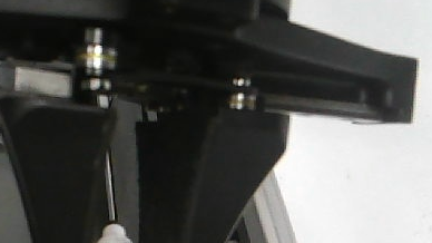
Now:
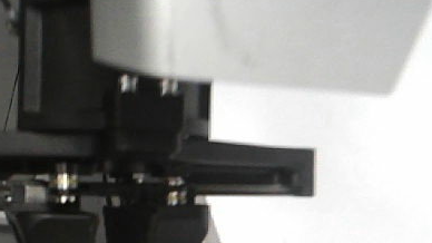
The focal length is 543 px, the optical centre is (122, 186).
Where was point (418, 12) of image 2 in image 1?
out of view
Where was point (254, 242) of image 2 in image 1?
[313, 172]
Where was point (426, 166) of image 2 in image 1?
out of view
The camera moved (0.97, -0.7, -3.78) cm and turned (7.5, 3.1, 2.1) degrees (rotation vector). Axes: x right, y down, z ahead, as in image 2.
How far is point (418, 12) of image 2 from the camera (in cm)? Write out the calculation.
Match in image 1: out of view, so can't triangulate
Depth by eye ≈ 10.7 cm
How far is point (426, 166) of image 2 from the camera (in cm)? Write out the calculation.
Match in image 1: out of view, so can't triangulate
Depth by eye ≈ 39.6 cm
